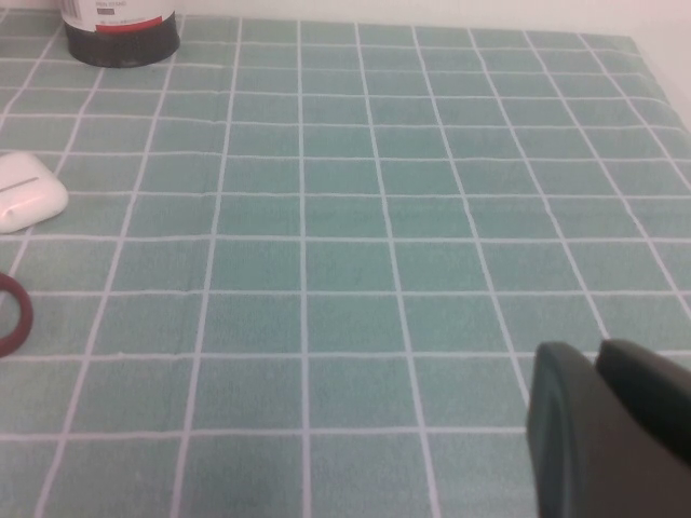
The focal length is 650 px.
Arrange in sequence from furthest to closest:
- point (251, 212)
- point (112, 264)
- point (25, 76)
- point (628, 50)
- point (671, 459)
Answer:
point (628, 50) → point (25, 76) → point (251, 212) → point (112, 264) → point (671, 459)

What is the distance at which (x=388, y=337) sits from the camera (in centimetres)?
30.1

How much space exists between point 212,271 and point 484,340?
0.447 ft

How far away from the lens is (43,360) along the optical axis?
279 millimetres

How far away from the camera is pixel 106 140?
400 millimetres

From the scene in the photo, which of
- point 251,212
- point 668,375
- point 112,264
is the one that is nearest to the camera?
point 668,375

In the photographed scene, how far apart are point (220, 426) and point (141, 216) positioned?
0.463ft

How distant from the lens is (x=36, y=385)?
0.270 metres

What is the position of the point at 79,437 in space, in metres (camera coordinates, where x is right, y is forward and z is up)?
(-0.100, 0.254, -0.067)

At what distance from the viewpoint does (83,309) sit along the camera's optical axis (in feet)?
0.988

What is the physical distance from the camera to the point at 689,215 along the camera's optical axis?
0.385 meters

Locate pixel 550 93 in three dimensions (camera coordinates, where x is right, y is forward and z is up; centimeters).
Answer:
(15.7, 48.0, 12.7)

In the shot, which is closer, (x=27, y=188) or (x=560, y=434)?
(x=560, y=434)

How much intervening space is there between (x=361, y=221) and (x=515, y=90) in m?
0.198

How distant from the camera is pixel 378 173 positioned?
39.4 cm

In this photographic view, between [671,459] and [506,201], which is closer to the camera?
[671,459]

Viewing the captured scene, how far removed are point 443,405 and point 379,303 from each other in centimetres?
6.2

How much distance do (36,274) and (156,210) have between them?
0.230 ft

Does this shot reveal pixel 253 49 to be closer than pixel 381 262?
No

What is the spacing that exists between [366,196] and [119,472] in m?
0.202

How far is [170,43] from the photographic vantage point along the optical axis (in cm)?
48.0

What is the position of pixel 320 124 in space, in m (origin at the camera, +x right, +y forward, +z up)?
(-0.011, 0.430, 0.094)

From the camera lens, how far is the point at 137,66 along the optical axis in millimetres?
466
